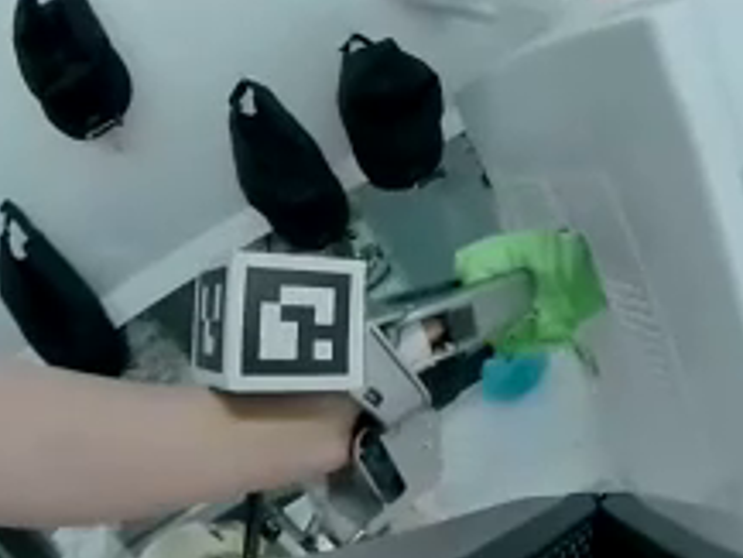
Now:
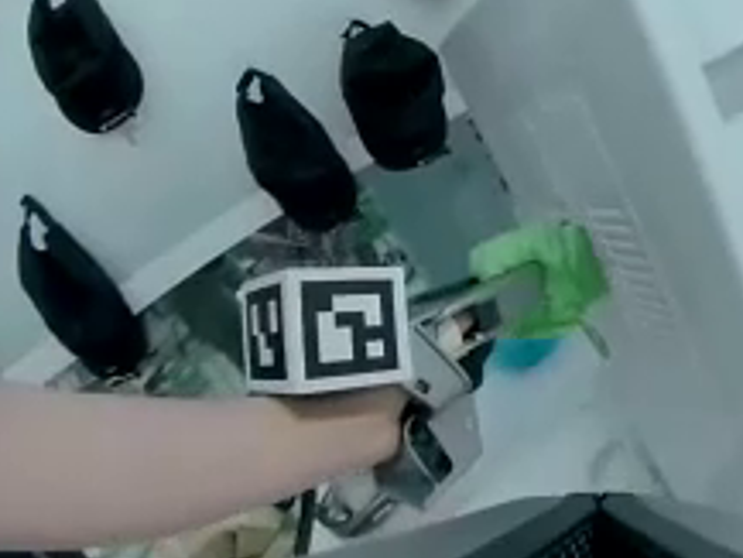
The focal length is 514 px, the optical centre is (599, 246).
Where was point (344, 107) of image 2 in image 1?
[340, 126]
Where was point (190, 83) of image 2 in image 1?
[180, 92]
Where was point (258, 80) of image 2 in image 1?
[252, 92]
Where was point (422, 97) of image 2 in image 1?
[421, 118]
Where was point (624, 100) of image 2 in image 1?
[657, 191]
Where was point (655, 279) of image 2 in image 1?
[665, 349]
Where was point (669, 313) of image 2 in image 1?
[676, 381]
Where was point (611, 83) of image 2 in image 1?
[644, 173]
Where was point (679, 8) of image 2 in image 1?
[724, 110]
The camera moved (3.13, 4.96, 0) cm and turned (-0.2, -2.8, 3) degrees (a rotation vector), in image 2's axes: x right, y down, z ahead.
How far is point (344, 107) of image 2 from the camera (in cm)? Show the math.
Match in image 1: (340, 126)
Lens distortion: too large to triangulate
Estimated depth ≈ 77.7 cm
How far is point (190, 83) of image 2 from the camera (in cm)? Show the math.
Match in image 1: (180, 92)
Lens distortion: too large to triangulate
Estimated depth ≈ 64.2 cm
